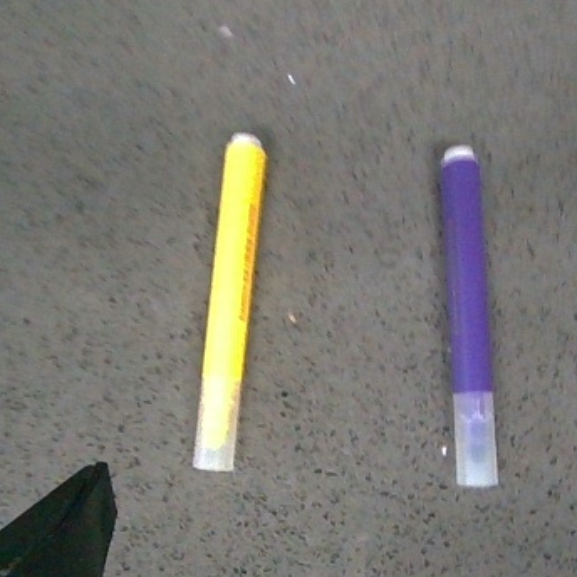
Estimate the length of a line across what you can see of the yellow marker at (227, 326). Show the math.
Physical span ≈ 12.8 cm
Opposite edges: (212, 470), (248, 135)
Span in pixels = √((248 − 212)² + (470 − 135)²) = 337 px
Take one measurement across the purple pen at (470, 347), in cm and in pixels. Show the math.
Physical span ≈ 12.8 cm
Opposite edges: (459, 146), (478, 484)
Span in pixels = √((478 − 459)² + (484 − 146)²) = 339 px
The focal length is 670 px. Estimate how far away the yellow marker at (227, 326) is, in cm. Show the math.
Distance = focal length × physical span / span in pixels = 670 × 12.8 / 337 = 25.4 cm
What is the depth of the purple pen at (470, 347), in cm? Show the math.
Distance = focal length × physical span / span in pixels = 670 × 12.8 / 339 = 25.3 cm
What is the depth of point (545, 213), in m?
0.262
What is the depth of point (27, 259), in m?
0.263
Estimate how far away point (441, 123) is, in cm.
26.8
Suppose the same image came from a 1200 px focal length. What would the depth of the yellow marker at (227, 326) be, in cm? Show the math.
Distance = focal length × physical span / span in pixels = 1200 × 12.8 / 337 = 45.6 cm
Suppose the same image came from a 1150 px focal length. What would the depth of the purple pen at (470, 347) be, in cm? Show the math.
Distance = focal length × physical span / span in pixels = 1150 × 12.8 / 339 = 43.4 cm
